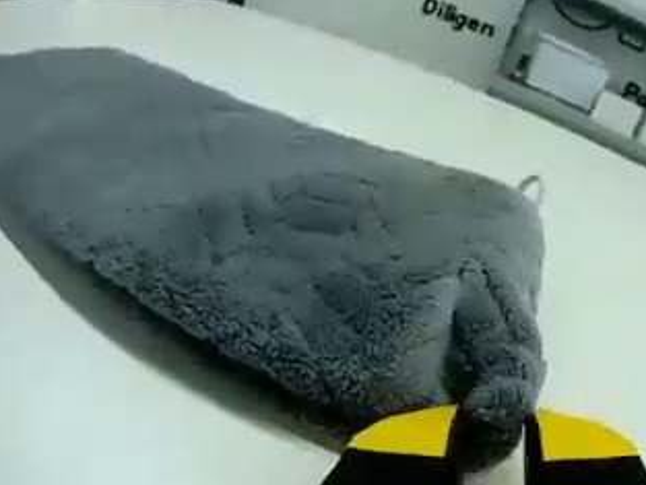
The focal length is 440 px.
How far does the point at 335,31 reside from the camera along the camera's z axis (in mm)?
2528

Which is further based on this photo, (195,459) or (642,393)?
(642,393)

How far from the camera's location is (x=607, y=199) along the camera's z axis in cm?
41.0

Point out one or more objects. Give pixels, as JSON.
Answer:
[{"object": "grey towel", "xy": [240, 221]}]

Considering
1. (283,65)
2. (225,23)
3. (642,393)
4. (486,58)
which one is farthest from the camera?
(486,58)

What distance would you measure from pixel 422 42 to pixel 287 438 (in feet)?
8.55

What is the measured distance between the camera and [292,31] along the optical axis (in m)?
0.81

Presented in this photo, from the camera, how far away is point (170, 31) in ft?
1.81

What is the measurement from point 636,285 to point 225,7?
1.02 m

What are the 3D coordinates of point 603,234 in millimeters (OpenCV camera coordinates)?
(233, -5, 312)

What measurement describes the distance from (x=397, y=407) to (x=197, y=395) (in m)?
0.06

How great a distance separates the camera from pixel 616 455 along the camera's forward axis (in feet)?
0.23

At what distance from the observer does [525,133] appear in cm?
59.2

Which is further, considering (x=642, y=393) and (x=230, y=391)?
(x=642, y=393)

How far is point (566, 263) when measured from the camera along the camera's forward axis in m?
0.25

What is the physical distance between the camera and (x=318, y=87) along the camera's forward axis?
1.537 feet

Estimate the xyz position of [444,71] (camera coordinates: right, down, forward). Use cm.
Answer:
(67.2, -100.8, 235.3)

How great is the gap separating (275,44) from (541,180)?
473 mm
